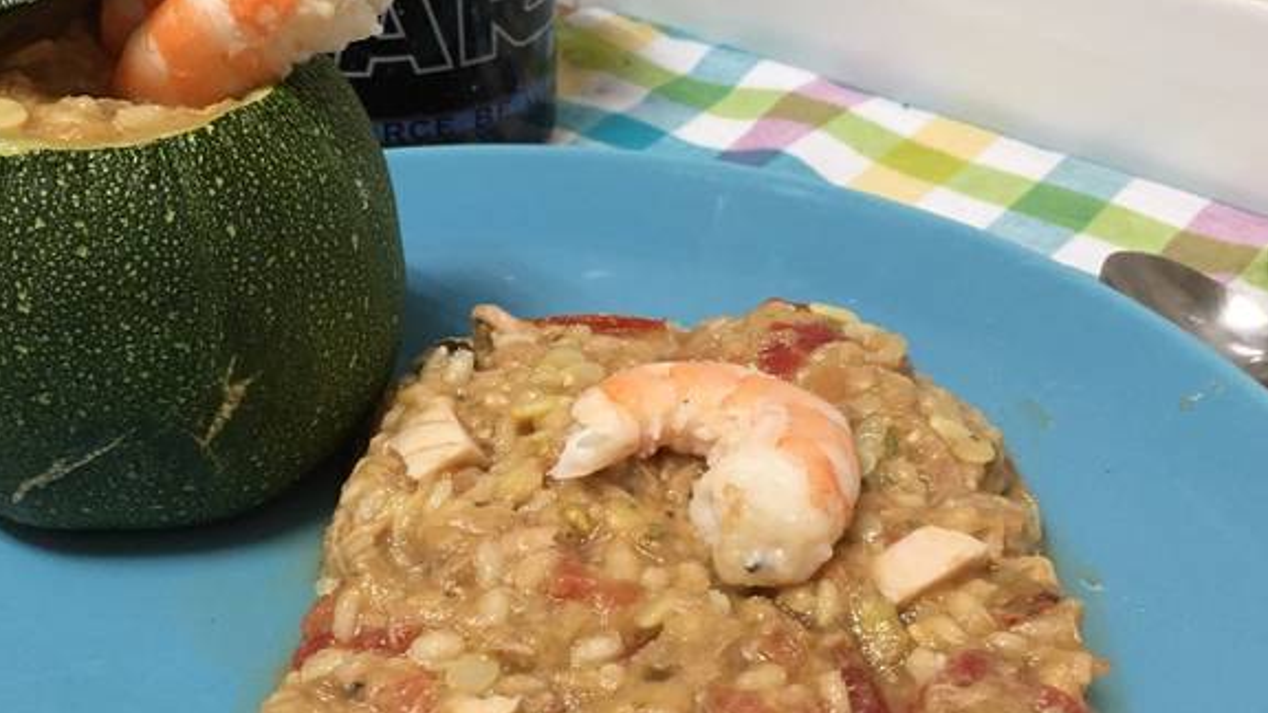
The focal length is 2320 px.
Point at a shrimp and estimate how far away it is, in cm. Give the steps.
Location: (745, 454)
Endpoints: (588, 388), (848, 520)
Size in pixels = √((848 - 588)² + (520 - 388)²) = 292 px
True size ≈ 4.5 cm
Distance = focal length × true size / size in pixels = 2320 × 4.5 / 292 = 35.8 cm
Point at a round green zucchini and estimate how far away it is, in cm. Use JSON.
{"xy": [124, 302], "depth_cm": 36.5}
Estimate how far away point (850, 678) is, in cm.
34.0
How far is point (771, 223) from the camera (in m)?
0.465
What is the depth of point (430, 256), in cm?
46.9
